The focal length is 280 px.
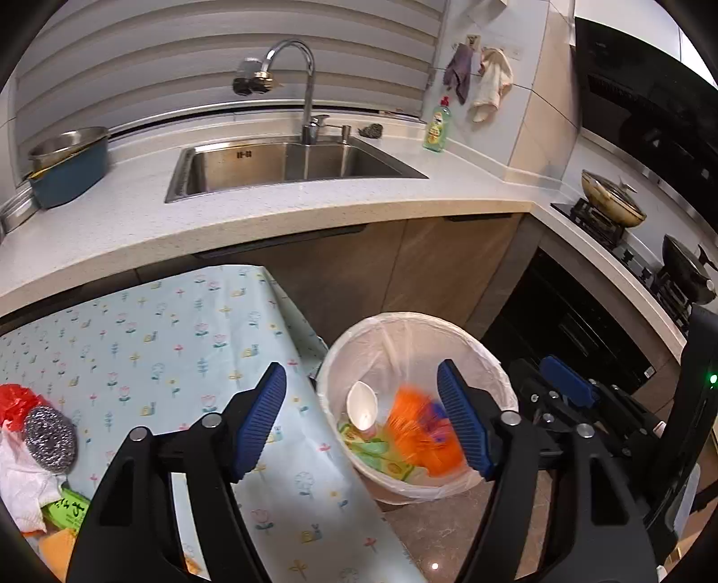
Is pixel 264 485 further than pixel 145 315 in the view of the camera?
No

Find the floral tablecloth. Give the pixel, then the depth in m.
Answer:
[156, 332], 0.267 m

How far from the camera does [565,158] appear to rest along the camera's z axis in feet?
2.98

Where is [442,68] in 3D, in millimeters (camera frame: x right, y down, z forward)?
(336, -905, 815)

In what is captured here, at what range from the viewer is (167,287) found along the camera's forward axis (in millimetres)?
322

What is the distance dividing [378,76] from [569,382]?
1.11m

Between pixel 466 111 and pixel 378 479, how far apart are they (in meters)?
1.11

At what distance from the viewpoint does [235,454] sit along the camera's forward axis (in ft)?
0.22

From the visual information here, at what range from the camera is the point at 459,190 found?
23.20 inches

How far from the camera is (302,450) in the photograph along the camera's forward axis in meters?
0.21

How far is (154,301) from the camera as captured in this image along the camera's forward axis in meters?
0.30

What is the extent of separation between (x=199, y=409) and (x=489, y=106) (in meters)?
1.07

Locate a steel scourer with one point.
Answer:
(49, 433)

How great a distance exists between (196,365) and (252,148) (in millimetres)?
696

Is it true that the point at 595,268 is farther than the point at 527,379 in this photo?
Yes

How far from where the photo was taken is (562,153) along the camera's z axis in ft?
2.87

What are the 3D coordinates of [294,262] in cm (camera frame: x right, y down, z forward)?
(-11.5, -5.0, 47.4)

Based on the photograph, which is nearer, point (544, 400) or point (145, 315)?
point (544, 400)

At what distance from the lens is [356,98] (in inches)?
33.64
